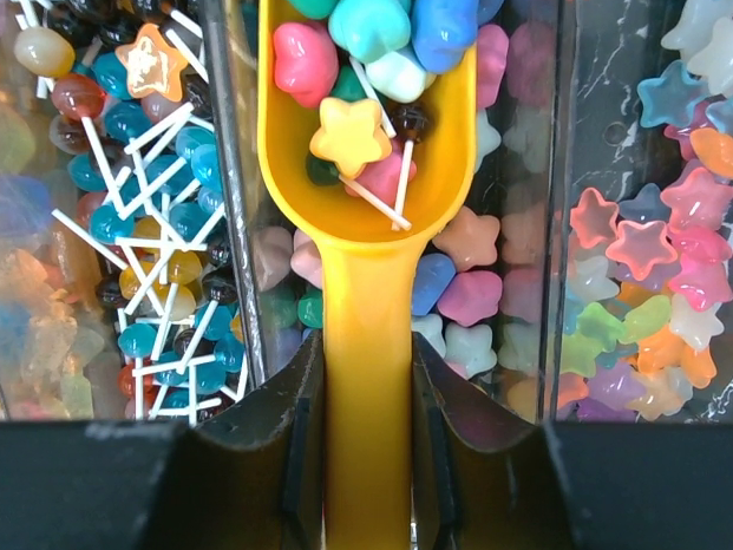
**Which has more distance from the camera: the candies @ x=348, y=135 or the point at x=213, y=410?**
the point at x=213, y=410

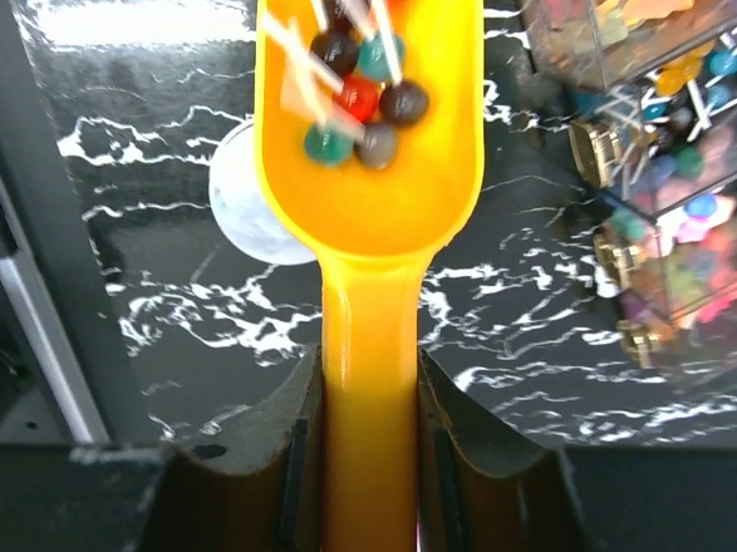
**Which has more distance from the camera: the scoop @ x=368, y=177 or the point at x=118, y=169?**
the point at x=118, y=169

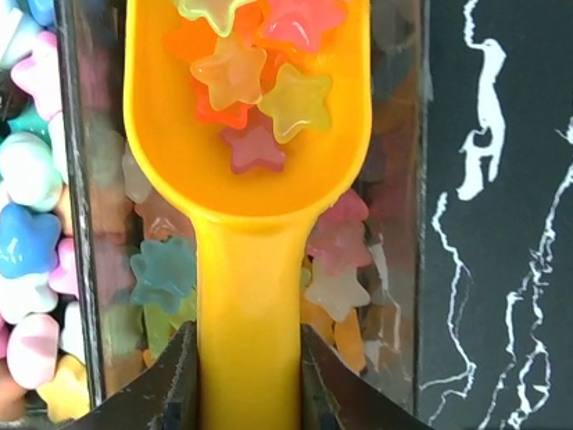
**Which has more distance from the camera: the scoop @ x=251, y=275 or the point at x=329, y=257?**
the point at x=329, y=257

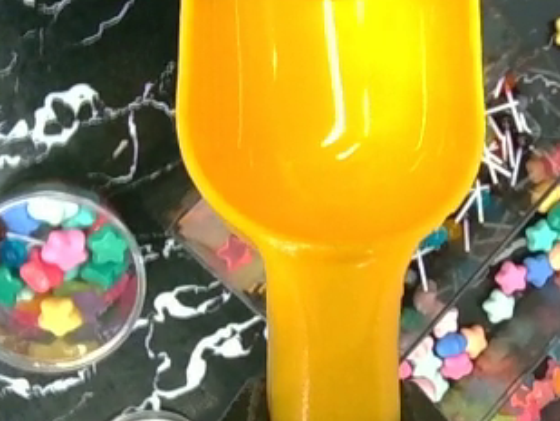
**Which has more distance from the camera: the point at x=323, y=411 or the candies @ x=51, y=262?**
the candies @ x=51, y=262

